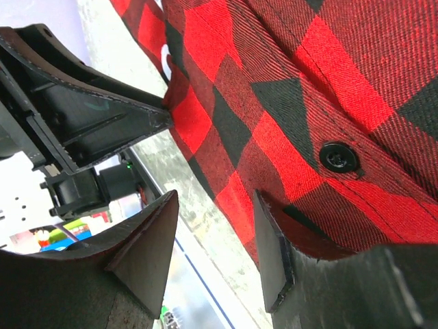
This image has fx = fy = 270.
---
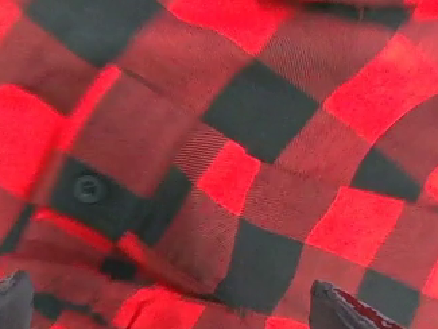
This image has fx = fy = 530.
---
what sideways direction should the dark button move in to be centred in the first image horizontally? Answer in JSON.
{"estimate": "left"}
